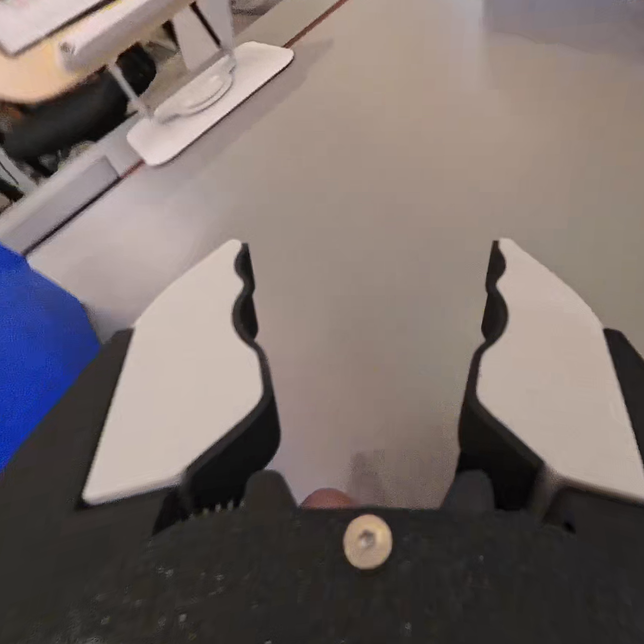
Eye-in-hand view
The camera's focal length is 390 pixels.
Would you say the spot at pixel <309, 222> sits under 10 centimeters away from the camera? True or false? False
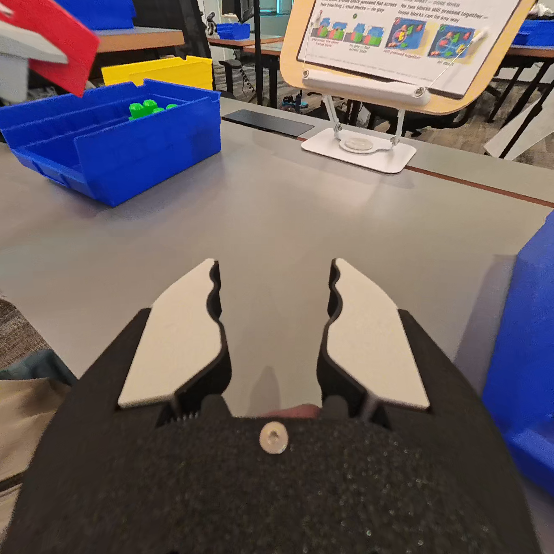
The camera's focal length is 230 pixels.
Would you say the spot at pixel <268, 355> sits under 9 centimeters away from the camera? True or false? False
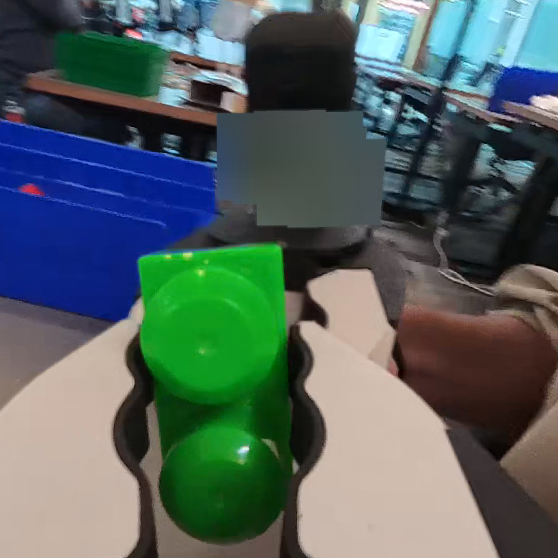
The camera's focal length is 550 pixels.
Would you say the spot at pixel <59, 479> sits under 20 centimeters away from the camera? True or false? True
